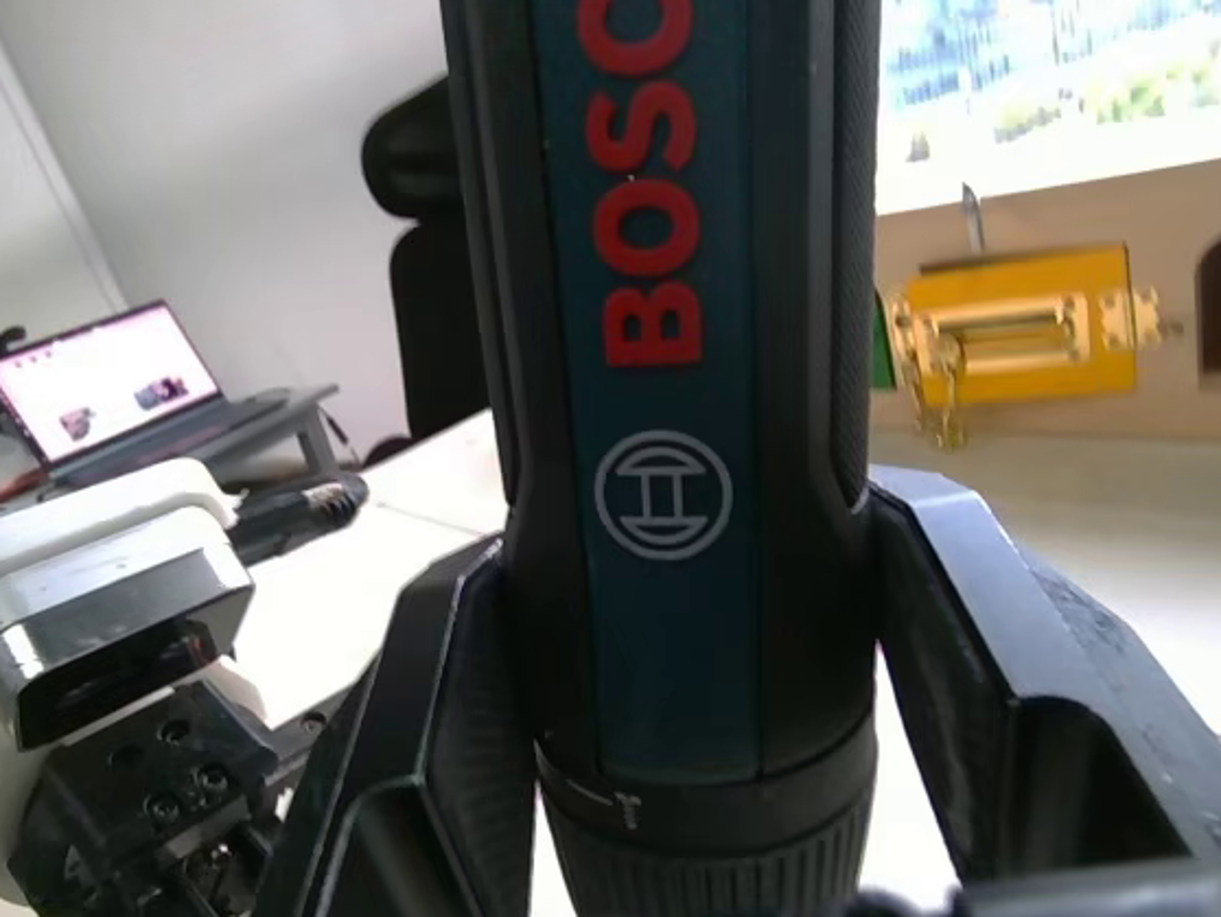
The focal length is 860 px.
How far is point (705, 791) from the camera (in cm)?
8.1
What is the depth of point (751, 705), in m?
0.08
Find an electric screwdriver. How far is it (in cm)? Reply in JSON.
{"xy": [666, 136], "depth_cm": 6.2}
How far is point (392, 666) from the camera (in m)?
0.07
